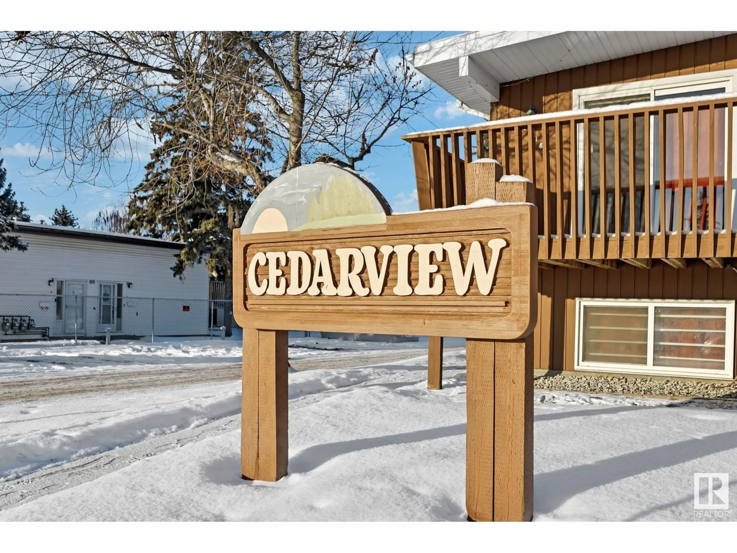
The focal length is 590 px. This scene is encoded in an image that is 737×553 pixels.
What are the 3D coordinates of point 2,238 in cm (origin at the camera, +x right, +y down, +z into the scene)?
(-1150, -120, 1841)

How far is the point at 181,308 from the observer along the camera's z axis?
24.6 meters

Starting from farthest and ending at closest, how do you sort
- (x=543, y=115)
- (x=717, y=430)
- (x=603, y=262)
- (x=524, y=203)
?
(x=603, y=262)
(x=543, y=115)
(x=717, y=430)
(x=524, y=203)

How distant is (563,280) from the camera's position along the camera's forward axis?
873 cm

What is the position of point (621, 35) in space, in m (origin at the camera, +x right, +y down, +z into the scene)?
(3.35, -3.20, 7.77)

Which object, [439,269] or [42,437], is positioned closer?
[439,269]

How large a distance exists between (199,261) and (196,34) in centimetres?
1638

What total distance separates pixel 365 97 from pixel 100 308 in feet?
53.1

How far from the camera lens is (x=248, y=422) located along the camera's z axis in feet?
13.5

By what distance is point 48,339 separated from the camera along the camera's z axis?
19547 mm

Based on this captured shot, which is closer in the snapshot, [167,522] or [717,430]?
[167,522]

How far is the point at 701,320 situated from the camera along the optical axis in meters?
7.90

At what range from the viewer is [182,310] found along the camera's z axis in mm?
24578

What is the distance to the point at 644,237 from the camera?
612 cm

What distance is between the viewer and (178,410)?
6594 millimetres

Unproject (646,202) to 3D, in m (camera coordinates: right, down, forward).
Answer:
(2.88, -0.77, 6.08)

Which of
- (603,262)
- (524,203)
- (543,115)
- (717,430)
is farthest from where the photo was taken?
(603,262)

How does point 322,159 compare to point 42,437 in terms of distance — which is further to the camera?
point 322,159

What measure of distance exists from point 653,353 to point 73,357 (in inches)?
506

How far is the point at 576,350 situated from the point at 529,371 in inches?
233

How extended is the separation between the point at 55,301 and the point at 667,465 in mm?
21337

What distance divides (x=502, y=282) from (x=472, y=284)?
18cm

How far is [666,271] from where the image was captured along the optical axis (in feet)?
26.6
